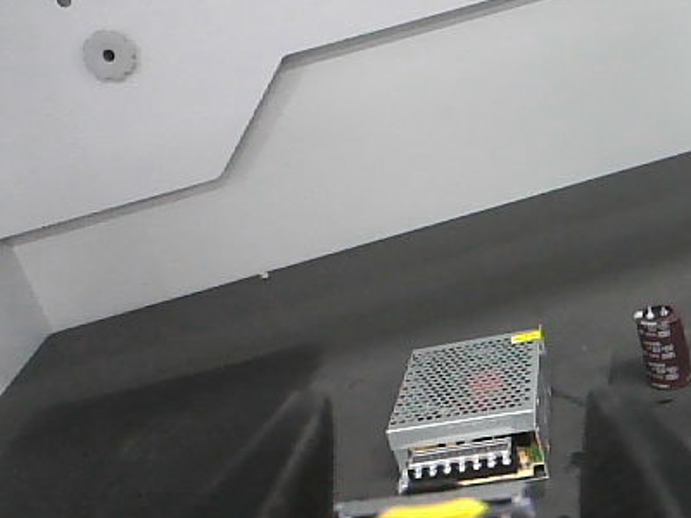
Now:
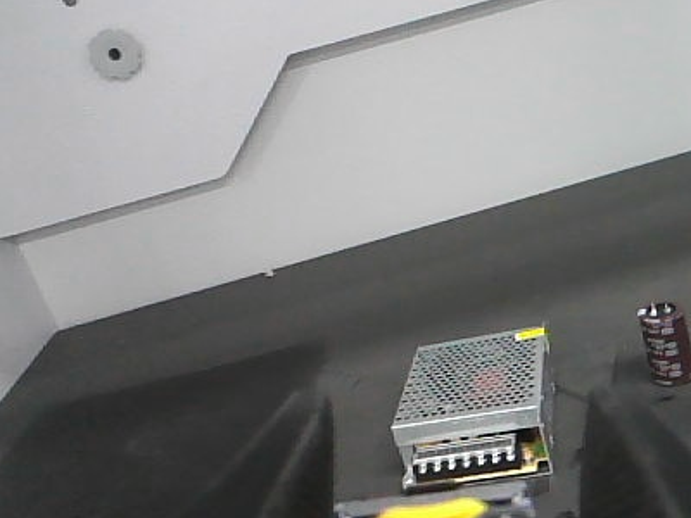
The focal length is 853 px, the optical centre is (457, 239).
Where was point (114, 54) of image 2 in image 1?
[109, 55]
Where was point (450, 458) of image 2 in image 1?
[445, 462]
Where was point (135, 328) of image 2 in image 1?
[130, 331]
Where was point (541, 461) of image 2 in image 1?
[537, 466]
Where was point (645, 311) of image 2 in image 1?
[641, 314]
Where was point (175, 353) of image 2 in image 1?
[170, 355]
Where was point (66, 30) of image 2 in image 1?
[60, 31]
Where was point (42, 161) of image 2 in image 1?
[36, 162]
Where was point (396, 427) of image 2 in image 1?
[391, 431]
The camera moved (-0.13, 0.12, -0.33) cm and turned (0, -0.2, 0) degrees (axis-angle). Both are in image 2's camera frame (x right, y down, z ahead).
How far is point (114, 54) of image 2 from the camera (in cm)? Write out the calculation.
In image 1: (109, 55)
Lens distortion: small
With the camera's turn undone = (109, 55) rotated by (0, 0.2, 0) degrees = (112, 55)
Shift in x = 112 - 114 = -2 px, too small to triangulate
Estimated depth ≈ 89.8 cm
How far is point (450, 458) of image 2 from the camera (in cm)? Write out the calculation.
In image 1: (445, 462)
Lens distortion: small
With the camera's turn undone = (445, 462) rotated by (0, 0.2, 0) degrees = (448, 462)
Shift in y = 462 - 458 = 4 px, too small to triangulate
Estimated depth ≈ 53.0 cm
